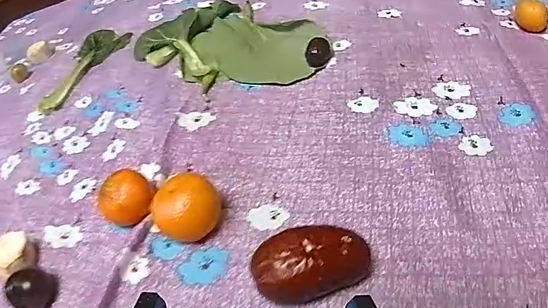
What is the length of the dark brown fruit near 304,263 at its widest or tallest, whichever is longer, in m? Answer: 0.050
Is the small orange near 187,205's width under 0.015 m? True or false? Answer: false
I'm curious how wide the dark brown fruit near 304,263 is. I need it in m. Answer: 0.031
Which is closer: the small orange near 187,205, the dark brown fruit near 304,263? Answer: dark brown fruit
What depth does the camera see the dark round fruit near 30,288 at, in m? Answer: 0.204
